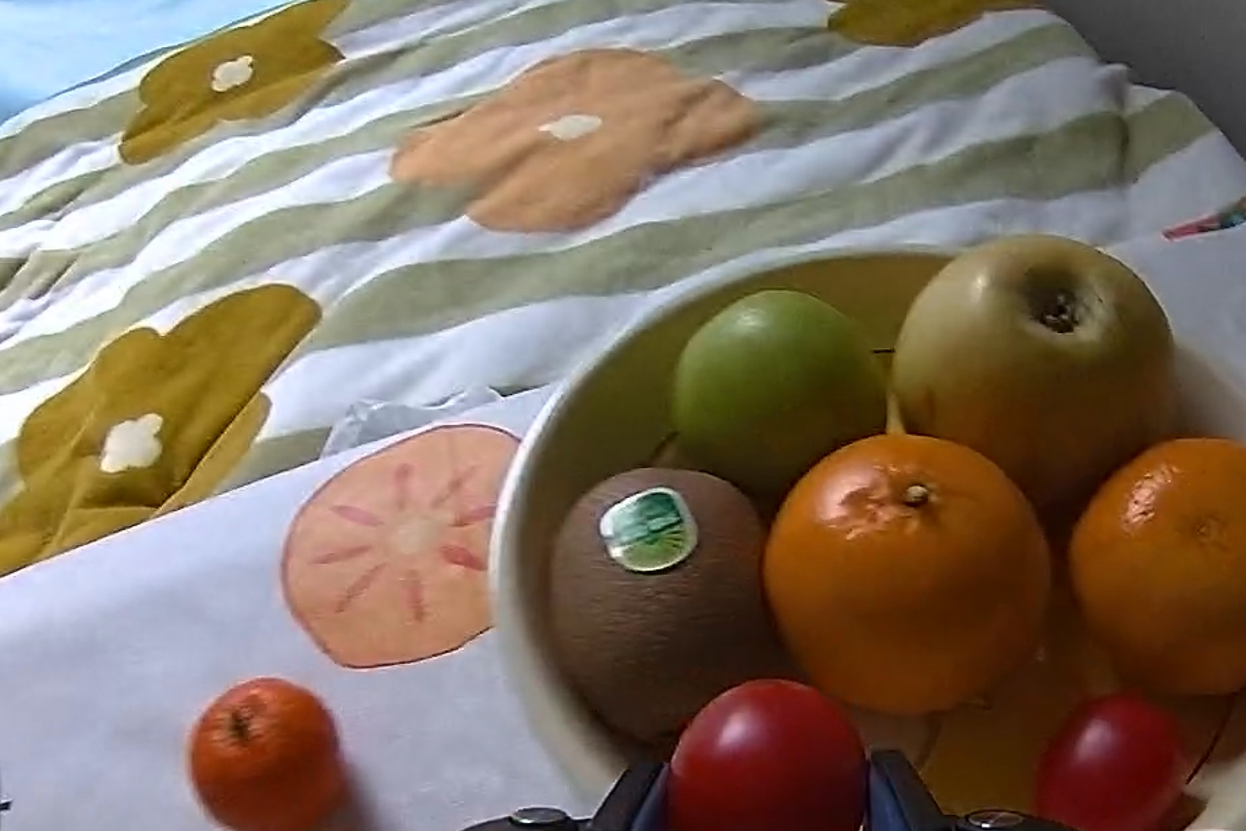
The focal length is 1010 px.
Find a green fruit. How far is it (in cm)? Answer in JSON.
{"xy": [776, 381], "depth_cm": 23.0}
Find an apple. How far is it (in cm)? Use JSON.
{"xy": [1030, 350], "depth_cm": 21.6}
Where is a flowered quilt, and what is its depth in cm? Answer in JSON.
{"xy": [424, 186], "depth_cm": 69.8}
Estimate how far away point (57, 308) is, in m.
0.679
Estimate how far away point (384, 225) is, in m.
0.670
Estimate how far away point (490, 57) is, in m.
0.831
